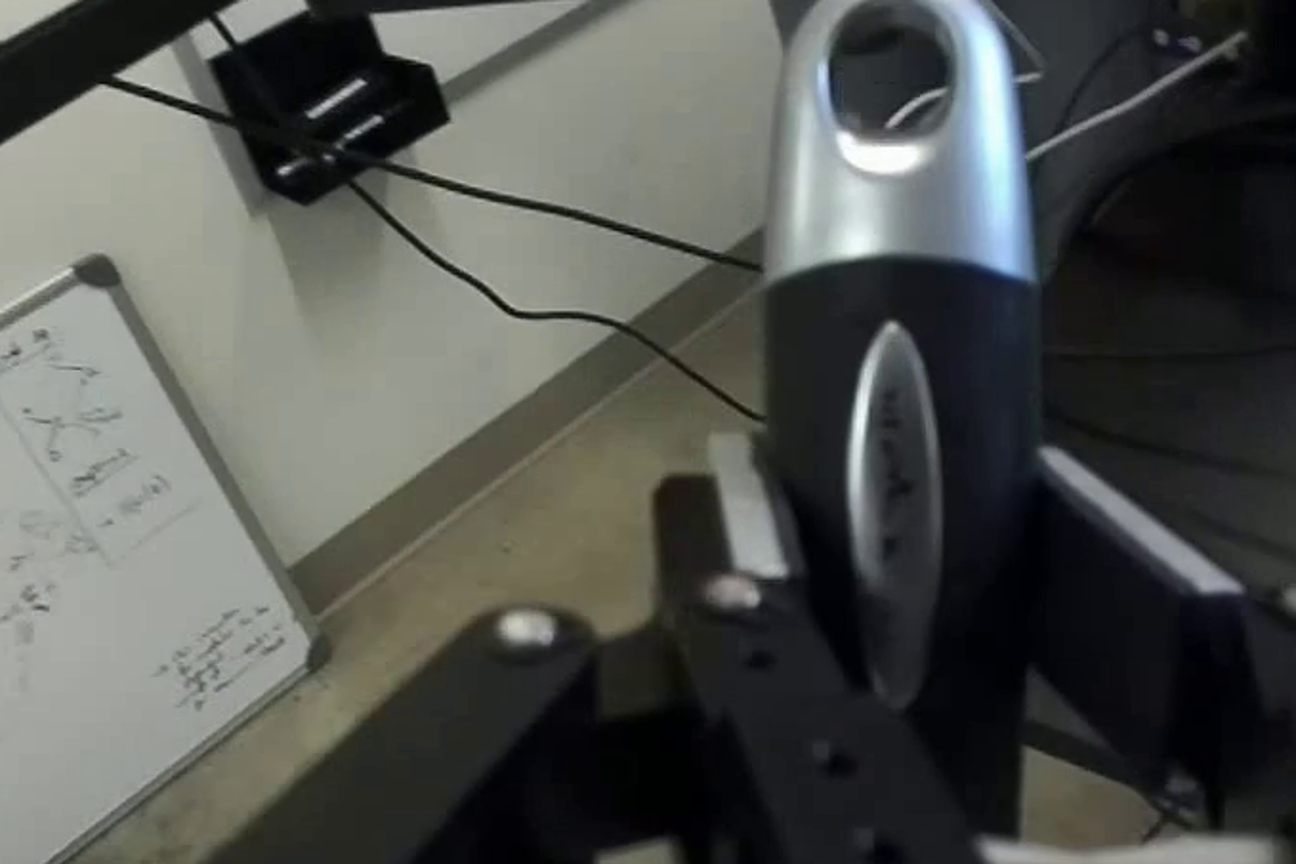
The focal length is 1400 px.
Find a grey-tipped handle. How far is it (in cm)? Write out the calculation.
Position in the image: (812, 391)
Edge pixels: (764, 334), (1041, 334)
Apparent size = 1041 - 764 = 277 px
Actual size: about 3.0 cm
Depth = focal length * actual size / apparent size = 1400 * 3.0 / 277 = 15.2 cm
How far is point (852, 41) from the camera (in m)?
0.16
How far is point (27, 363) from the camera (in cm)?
165.8
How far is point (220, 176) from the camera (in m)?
1.76
